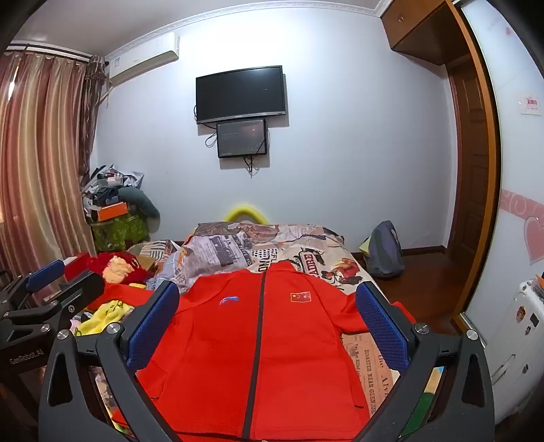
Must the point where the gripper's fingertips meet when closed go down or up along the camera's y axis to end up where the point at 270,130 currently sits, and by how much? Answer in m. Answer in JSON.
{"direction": "up", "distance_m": 0.769}

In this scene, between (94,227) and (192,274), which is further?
(94,227)

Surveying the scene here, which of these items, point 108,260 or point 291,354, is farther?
point 108,260

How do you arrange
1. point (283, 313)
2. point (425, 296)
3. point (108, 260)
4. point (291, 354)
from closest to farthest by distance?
point (291, 354) → point (283, 313) → point (108, 260) → point (425, 296)

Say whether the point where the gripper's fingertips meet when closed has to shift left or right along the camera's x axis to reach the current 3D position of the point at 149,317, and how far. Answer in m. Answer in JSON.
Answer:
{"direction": "left", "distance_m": 0.052}

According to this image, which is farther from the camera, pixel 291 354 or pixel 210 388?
pixel 291 354

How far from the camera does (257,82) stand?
131.9 cm

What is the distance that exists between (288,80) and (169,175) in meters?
1.29

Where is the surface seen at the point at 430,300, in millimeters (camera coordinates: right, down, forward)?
(1169, 536, 1058)

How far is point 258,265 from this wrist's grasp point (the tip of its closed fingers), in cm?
69.2

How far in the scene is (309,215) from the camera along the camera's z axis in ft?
5.53

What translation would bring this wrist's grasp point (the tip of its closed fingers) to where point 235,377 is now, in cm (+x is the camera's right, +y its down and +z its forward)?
(-5.5, 23.8, 16.9)

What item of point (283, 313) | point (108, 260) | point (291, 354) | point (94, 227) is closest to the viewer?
point (291, 354)

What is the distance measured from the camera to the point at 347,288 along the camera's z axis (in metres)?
0.64

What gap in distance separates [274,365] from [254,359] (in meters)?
0.04

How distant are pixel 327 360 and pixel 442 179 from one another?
209.4cm

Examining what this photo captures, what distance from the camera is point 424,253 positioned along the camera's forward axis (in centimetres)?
167.3

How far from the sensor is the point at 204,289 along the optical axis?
646mm

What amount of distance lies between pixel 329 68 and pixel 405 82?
73.6 cm

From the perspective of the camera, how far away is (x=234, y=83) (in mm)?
1329

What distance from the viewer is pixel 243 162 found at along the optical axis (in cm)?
159.4

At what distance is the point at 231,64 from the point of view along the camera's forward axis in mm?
1330

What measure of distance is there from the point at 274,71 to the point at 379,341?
172.1 centimetres

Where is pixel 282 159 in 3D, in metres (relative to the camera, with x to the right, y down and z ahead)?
(0.127, -0.508, 1.564)

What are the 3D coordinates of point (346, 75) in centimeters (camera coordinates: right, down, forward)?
(66.1, -122.3, 129.0)

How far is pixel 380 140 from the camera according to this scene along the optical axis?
4.703 ft

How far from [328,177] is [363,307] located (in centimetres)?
160.0
